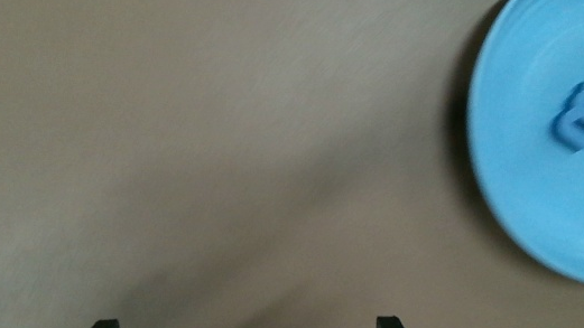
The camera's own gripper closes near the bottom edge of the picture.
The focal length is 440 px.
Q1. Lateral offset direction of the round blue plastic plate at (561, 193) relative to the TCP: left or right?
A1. right

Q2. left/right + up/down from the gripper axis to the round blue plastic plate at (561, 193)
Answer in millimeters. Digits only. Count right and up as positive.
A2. 181, 33

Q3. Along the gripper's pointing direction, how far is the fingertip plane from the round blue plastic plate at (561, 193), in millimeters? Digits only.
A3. 96

